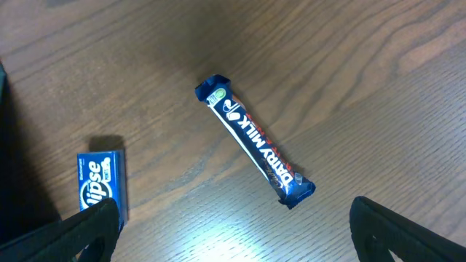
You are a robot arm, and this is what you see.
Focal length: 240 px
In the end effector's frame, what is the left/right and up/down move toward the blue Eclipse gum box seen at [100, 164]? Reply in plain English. Shift 13 centimetres to the left and 5 centimetres down.
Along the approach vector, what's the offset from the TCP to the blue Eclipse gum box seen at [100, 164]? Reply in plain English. Approx. 12 centimetres.
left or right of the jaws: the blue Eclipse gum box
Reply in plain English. Looks like left.
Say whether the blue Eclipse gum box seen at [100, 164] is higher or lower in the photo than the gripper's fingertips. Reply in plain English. The blue Eclipse gum box seen at [100, 164] is higher in the photo.
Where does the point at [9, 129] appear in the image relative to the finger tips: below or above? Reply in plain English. The point at [9, 129] appears above the finger tips in the image.
